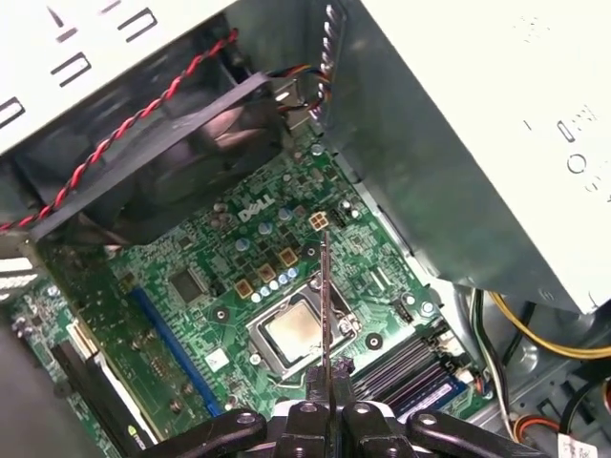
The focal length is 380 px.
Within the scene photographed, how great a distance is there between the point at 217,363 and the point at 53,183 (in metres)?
0.17

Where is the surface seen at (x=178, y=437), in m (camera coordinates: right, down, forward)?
(-0.030, 0.048, 0.089)

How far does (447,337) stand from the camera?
25.6cm

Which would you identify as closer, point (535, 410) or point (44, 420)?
point (44, 420)

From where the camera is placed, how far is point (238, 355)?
0.847ft

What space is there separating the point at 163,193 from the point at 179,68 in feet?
0.18

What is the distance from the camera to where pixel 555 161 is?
0.12 metres

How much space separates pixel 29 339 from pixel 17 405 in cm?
4.6

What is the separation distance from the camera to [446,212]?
6.66 inches

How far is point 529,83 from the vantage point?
0.12m

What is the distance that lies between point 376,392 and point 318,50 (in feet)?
0.70

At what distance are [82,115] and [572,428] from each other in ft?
1.12

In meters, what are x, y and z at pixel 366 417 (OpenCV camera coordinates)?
(0.017, 0.050, 0.102)

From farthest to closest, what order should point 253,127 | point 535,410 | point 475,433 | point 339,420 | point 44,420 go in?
point 535,410, point 44,420, point 253,127, point 339,420, point 475,433

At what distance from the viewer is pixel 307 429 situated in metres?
0.09

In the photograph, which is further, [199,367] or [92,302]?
[199,367]

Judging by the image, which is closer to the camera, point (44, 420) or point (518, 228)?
point (518, 228)

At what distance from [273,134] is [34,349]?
225 millimetres

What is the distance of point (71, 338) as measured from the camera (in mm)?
257

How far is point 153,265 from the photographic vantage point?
26.0cm

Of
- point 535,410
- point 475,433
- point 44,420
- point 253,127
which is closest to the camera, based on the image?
point 475,433

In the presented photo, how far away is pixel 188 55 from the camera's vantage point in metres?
0.12

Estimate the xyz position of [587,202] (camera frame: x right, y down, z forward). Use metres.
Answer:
(0.091, -0.010, 0.120)
